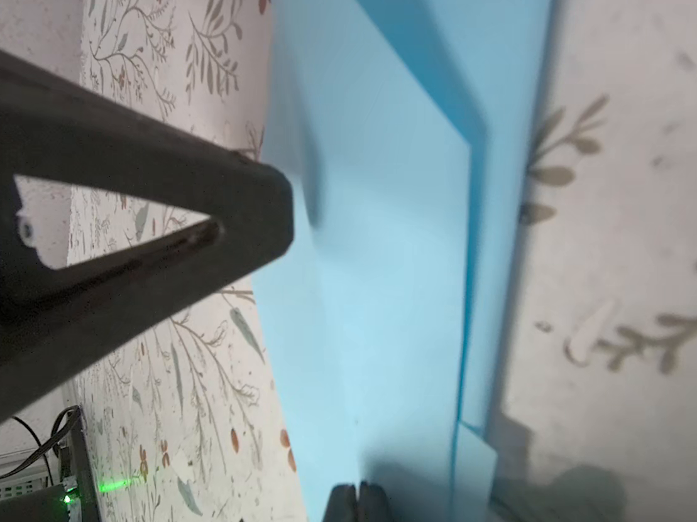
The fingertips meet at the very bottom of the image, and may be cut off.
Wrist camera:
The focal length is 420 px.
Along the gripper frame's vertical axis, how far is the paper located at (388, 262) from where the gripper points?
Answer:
up: 4.8 centimetres
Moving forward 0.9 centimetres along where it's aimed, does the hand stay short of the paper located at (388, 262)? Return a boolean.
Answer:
true
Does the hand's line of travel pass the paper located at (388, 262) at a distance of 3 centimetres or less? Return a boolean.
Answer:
false
